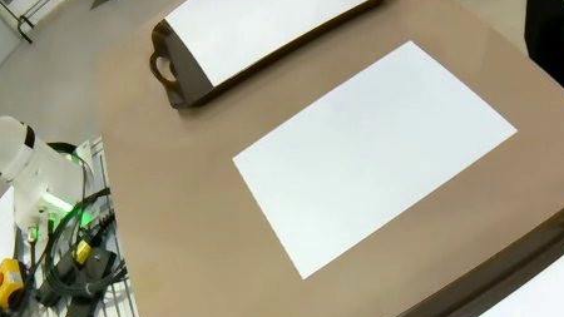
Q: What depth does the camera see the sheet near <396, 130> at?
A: 53.0 cm
